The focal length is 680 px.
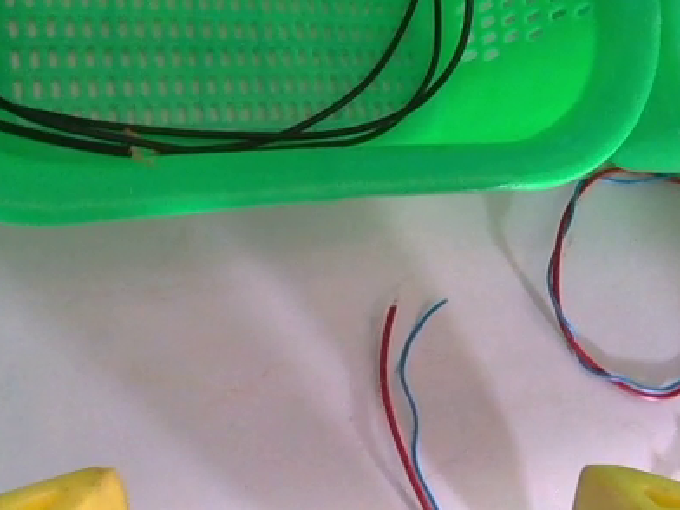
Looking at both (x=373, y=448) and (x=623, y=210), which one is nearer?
(x=373, y=448)

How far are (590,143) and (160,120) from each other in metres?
0.161

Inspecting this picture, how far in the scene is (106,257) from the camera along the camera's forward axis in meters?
0.259

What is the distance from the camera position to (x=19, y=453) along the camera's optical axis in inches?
9.54

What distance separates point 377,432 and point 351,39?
0.563ft

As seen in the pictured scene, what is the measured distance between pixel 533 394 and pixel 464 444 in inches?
1.70

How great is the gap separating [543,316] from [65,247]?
216mm

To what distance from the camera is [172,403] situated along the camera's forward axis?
26.3 cm

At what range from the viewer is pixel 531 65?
0.270m

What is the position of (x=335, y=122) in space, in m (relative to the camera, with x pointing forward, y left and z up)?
(0.294, 0.002, 0.057)

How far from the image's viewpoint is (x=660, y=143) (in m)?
0.278

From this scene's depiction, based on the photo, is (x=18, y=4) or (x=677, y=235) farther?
(x=677, y=235)

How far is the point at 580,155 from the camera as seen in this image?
8.85 inches

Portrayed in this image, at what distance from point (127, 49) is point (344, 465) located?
7.47 inches

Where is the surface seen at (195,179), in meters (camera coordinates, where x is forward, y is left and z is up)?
(0.178, 0.038, 0.020)

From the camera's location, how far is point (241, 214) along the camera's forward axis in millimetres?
279

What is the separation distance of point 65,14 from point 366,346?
178mm

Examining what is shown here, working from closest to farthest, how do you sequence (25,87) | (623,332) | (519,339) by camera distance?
1. (25,87)
2. (519,339)
3. (623,332)

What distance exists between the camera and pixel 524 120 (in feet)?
0.846

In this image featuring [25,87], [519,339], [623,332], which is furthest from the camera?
[623,332]

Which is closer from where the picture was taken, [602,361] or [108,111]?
[108,111]

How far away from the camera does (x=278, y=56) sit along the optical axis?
287 millimetres

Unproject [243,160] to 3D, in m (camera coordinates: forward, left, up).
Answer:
(0.185, 0.026, 0.026)
